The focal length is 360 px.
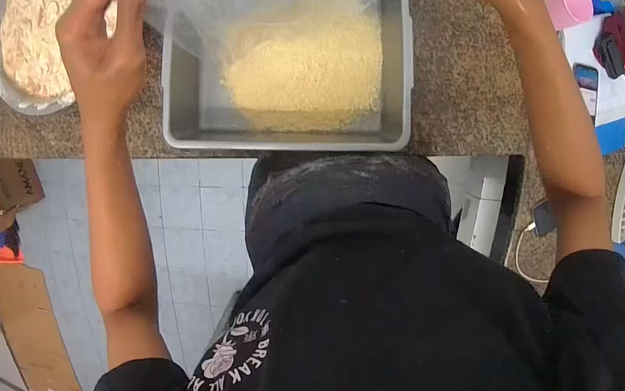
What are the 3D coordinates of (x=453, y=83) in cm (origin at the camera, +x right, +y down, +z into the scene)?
(27.7, -21.0, 63.1)

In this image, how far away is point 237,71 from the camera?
0.608 metres

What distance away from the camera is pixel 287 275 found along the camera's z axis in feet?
1.047

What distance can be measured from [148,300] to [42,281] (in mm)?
2064

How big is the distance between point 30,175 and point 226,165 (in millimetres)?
1140

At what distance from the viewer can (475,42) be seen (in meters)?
0.616

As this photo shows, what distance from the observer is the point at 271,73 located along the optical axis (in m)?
0.590

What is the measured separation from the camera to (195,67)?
607 millimetres

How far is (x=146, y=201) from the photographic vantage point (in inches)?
61.53

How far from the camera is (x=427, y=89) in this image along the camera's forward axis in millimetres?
633

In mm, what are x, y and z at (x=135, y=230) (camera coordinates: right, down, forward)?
(-174, 39, 322)

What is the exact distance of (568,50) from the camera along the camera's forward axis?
1.871 feet

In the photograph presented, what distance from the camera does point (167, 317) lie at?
1698 mm

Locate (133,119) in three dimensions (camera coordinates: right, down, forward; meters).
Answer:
(-0.360, -0.144, 0.643)
